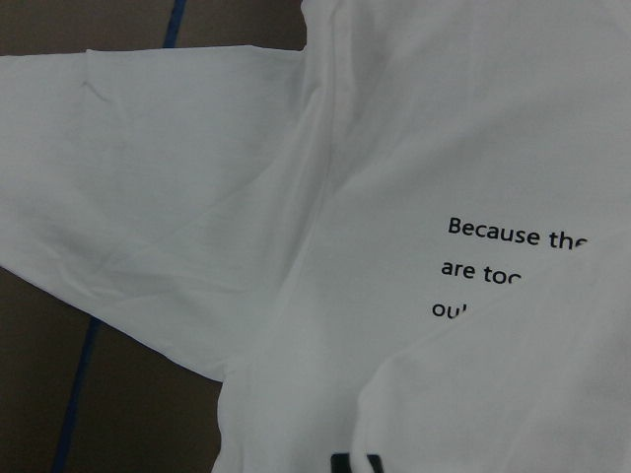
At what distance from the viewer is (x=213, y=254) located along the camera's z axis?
0.295 m

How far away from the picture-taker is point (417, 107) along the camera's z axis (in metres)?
0.265

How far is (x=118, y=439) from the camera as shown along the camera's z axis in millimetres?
300

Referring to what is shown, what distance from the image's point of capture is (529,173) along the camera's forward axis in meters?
0.240

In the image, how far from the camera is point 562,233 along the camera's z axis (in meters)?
0.232

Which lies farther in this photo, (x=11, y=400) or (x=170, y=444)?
(x=11, y=400)

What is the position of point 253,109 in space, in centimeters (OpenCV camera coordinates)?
(-4.2, -8.3, 30.1)

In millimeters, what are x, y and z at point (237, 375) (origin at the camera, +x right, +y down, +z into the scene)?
(-48, 85, 275)

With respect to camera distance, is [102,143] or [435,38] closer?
[435,38]

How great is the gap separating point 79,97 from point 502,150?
30.9 centimetres

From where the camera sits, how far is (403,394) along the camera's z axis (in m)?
0.228

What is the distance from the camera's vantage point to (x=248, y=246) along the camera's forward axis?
28.7 centimetres

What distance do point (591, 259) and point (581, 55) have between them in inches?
4.29

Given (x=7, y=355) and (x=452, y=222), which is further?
(x=7, y=355)

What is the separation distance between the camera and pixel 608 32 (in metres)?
0.238

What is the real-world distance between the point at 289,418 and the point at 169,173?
0.590 ft

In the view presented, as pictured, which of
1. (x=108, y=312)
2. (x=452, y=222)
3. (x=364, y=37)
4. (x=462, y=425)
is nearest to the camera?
(x=462, y=425)

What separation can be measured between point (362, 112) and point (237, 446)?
0.689 ft

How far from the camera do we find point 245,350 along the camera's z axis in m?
0.276

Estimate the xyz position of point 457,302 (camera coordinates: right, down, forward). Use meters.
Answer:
(0.075, 0.036, 0.242)

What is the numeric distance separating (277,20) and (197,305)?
0.197 m

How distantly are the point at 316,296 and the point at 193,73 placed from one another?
0.182 metres

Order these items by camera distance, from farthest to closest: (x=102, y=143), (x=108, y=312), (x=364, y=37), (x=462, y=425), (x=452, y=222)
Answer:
(x=102, y=143) → (x=108, y=312) → (x=364, y=37) → (x=452, y=222) → (x=462, y=425)
